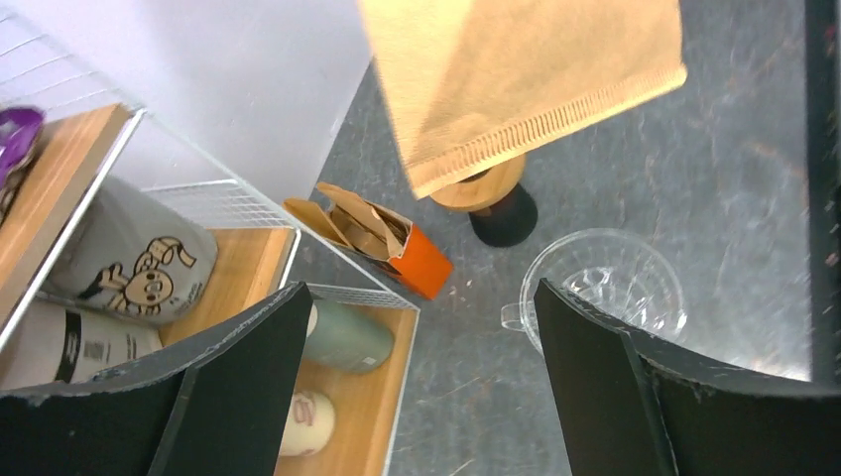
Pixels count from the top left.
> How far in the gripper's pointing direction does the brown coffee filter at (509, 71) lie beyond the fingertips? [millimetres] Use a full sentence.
Only counting the approach direction, the brown coffee filter at (509, 71) is forward of the fingertip plane by 31 mm.
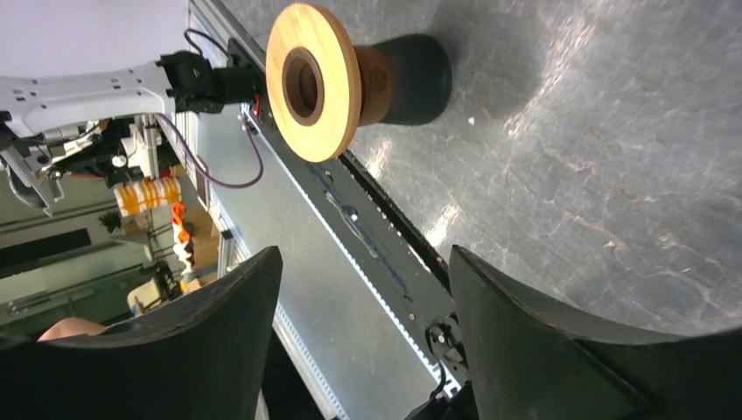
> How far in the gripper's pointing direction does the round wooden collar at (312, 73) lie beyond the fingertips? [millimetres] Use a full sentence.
Only counting the approach direction, the round wooden collar at (312, 73) is forward of the fingertip plane by 199 mm.
